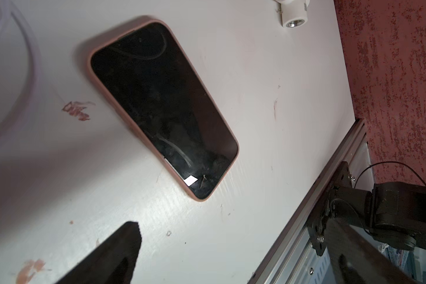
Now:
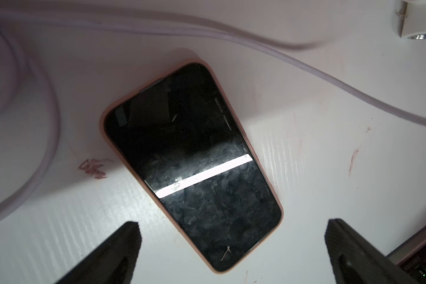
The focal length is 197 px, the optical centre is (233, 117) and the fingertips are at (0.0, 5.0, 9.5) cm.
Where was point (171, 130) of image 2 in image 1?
[146, 73]
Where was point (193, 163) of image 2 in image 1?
[166, 101]
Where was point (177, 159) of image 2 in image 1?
[153, 96]
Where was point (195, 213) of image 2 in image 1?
[174, 144]
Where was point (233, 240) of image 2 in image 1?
[207, 169]
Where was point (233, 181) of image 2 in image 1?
[199, 118]
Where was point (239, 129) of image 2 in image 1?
[197, 77]
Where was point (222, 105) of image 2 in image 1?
[182, 58]
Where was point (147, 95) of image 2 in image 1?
[123, 43]
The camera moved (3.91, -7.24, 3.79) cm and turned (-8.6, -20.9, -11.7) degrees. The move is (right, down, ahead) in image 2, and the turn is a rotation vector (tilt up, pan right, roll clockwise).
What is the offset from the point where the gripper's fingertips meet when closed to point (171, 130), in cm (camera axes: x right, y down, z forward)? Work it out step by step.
In image 1: (146, 73)
Lens distortion: small
Corrected for the turn = (146, 73) rotated by (8.6, 20.9, 11.7) degrees = (233, 36)
Disparity in y = 36 − 130 = -94 px
Pixels from centre = 36 − 117 = -81 px
Depth = (focal length × move down − pixels from centre × move ahead) / disparity = (197 × (-7.24) − (-81) × 3.79) / (-94) = (-1426.28 − (-306.99)) / (-94) = -1119.29 / (-94) = 11.9 cm
Right of the camera = (x − centre x) × depth / focal length = (171 − 233) × 11.9 / 197 = -3.7 cm
Down from the camera = (y − centre y) × depth / focal length = (130 − 117) × 11.9 / 197 = 0.8 cm
From the fingertips = (right, down, depth) − fingertips = (-3.7, 0.8, 11.9) − (0.0, 5.0, 9.5) = (-3.7, -4.2, 2.4) cm
If I closed now, would that point be between the fingertips? no
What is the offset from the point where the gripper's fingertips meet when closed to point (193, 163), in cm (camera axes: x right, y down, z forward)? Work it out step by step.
In image 1: (166, 101)
Lens distortion: small
Corrected for the turn = (166, 101) rotated by (8.6, 20.9, 11.7) degrees = (247, 66)
Disparity in y = 66 − 163 = -97 px
Pixels from centre = 66 − 117 = -51 px
Depth = (focal length × move down − pixels from centre × move ahead) / disparity = (197 × (-7.24) − (-51) × 3.79) / (-97) = (-1426.28 − (-193.29)) / (-97) = -1232.99 / (-97) = 12.7 cm
Right of the camera ≈ -2.6 cm
Down from the camera ≈ 2.8 cm
From the fingertips = (right, down, depth) − fingertips = (-2.6, 2.8, 12.7) − (0.0, 5.0, 9.5) = (-2.6, -2.2, 3.2) cm
If I closed now, would that point be between the fingertips? no
